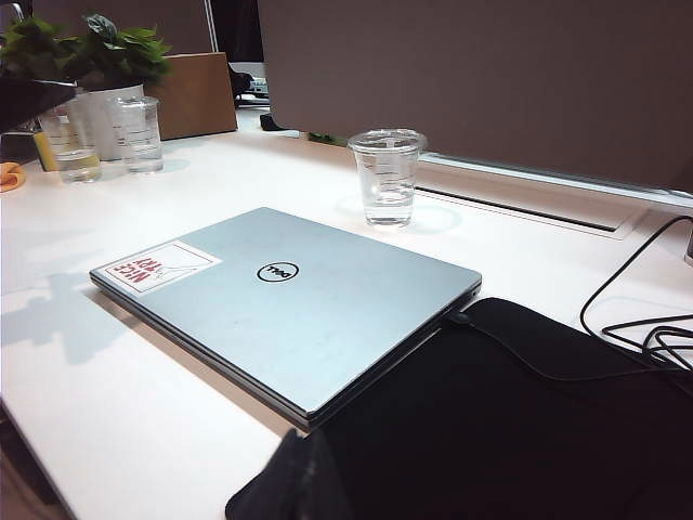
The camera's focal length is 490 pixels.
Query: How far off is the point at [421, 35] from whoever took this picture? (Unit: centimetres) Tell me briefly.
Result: The point at [421, 35] sits about 78.4 cm away.
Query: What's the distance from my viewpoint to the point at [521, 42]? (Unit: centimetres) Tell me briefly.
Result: Estimated at 68.3 cm.
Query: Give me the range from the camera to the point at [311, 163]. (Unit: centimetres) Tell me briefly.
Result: That's 91.8 cm.
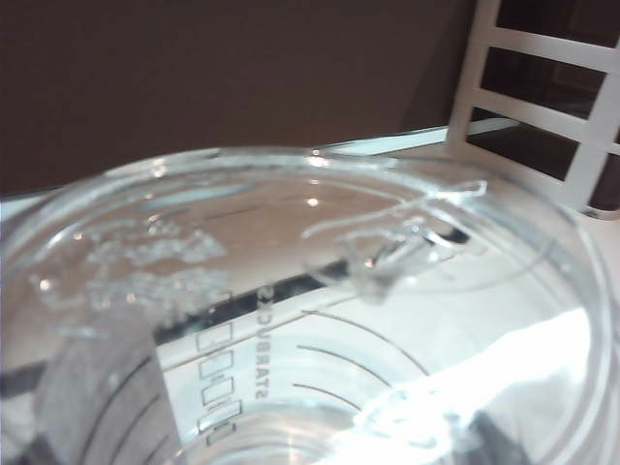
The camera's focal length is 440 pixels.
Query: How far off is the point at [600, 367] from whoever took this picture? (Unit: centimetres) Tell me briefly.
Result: The point at [600, 367] sits about 21.7 cm away.
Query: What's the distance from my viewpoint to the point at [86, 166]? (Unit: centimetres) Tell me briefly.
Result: Estimated at 26.7 cm.
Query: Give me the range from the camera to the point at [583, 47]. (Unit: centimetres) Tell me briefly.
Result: That's 31.0 cm.
